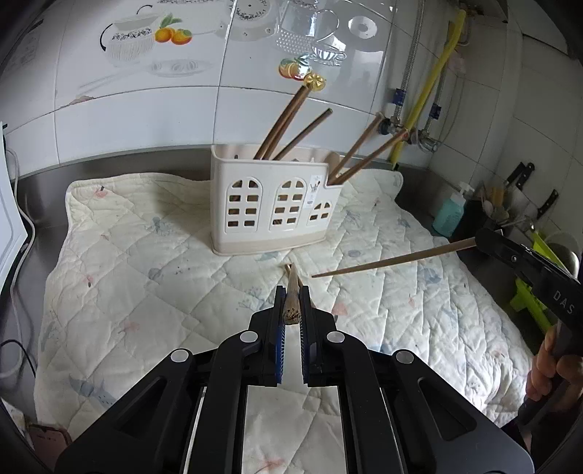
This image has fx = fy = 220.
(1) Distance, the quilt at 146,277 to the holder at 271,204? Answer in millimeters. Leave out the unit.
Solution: 193
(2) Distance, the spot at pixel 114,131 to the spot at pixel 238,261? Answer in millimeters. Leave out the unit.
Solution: 322
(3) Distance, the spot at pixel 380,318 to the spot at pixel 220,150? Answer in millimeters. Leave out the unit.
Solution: 305
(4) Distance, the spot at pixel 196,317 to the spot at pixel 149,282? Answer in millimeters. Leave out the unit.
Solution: 84
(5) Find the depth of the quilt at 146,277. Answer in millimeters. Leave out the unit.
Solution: 243
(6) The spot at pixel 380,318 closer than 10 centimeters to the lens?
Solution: No
